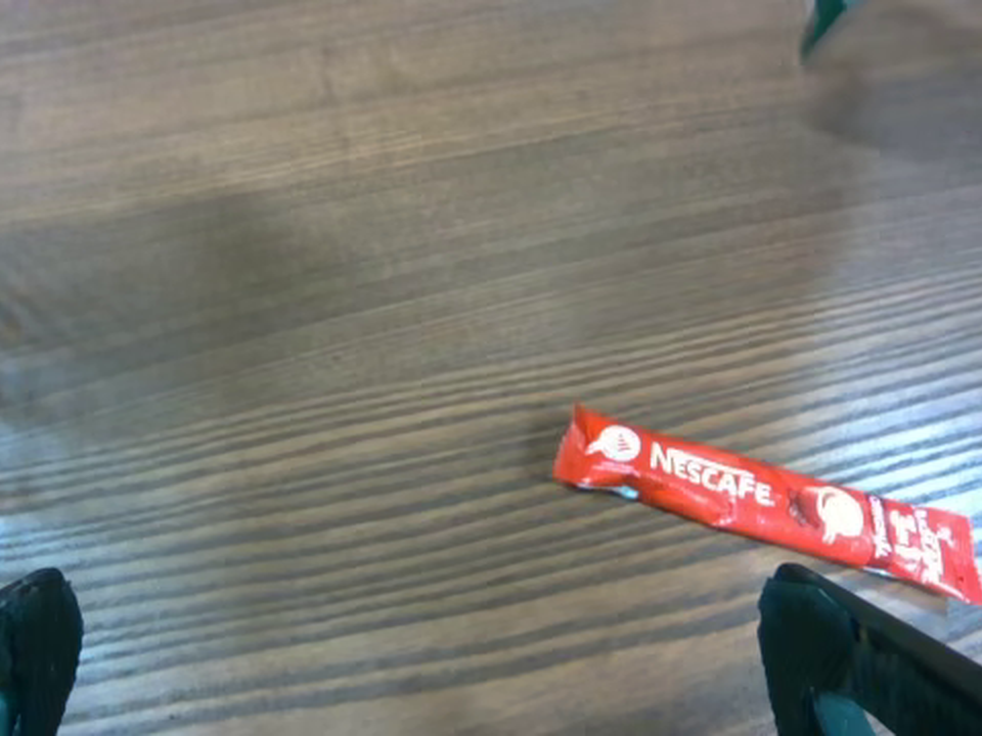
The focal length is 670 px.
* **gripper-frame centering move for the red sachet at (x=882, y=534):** 7in to the right, then 3in down.
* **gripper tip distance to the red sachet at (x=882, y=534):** 9in.
